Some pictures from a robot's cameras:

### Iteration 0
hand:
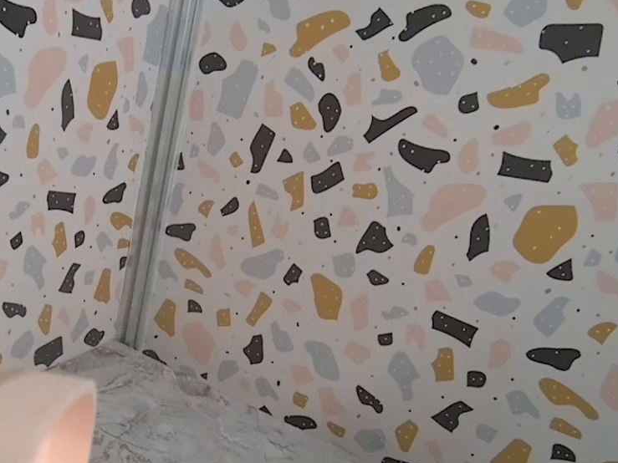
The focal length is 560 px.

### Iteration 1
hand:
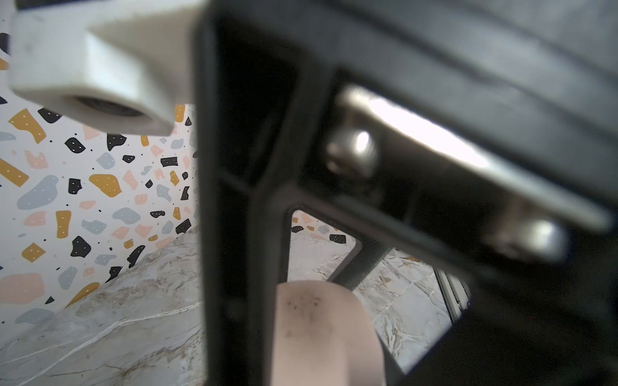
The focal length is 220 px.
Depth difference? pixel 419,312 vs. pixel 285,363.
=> Pixel 419,312 sits 38.9 cm further back.
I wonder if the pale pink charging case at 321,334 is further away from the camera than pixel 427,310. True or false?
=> false
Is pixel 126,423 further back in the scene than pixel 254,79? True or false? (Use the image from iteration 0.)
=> false
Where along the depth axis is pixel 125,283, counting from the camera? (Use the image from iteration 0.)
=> Approximately 82.9 cm.
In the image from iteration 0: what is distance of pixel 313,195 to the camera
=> Pixel 313,195 sits about 78.3 cm away.
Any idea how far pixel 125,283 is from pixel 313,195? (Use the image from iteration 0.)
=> I get 30.7 cm.
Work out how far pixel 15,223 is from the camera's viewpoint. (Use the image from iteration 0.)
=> It's roughly 58.3 cm from the lens.
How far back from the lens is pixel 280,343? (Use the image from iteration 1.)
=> Estimated at 6.9 cm.
